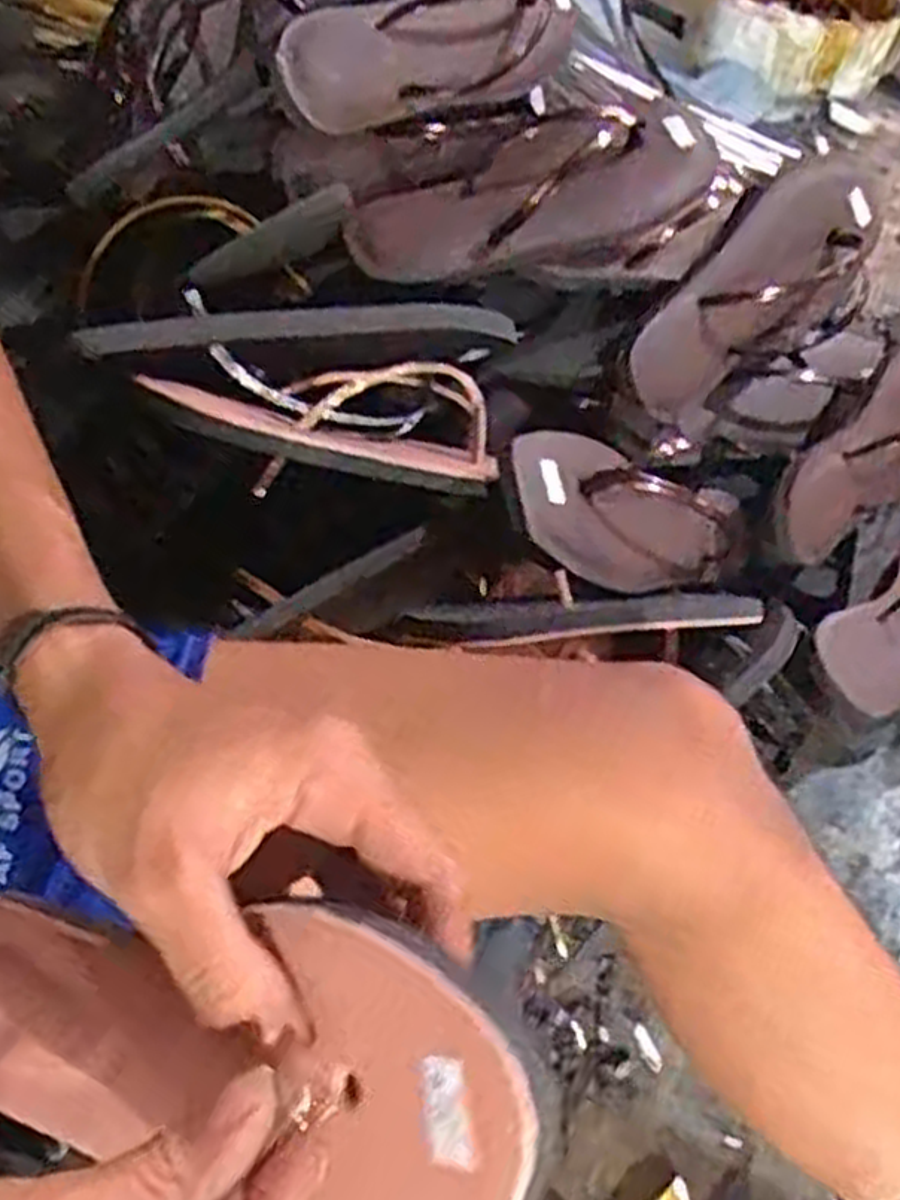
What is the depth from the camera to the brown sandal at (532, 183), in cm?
65.3
